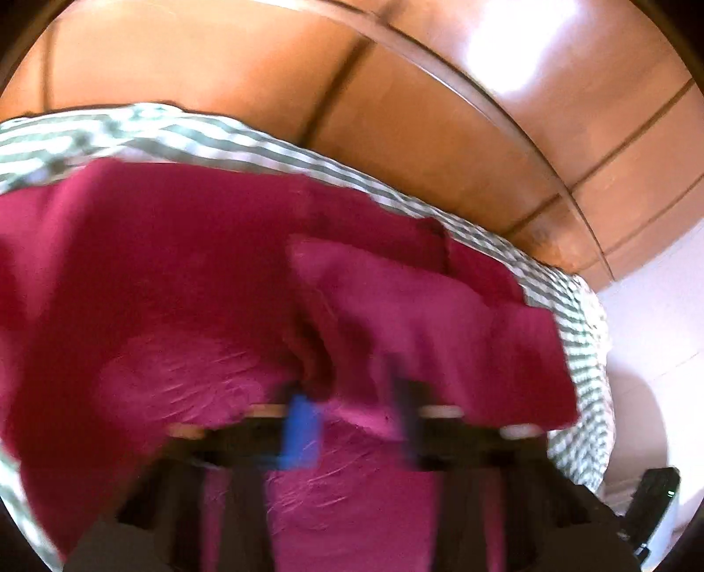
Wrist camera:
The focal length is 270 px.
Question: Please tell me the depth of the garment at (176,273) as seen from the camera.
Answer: The garment at (176,273) appears at a camera distance of 101 millimetres.

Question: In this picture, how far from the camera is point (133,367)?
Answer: From where the picture was taken, point (133,367) is about 79 millimetres away.

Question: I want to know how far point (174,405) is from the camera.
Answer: In camera coordinates, point (174,405) has a depth of 81 millimetres.

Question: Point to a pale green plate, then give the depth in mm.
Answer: This image doesn't seem to have a pale green plate in it.

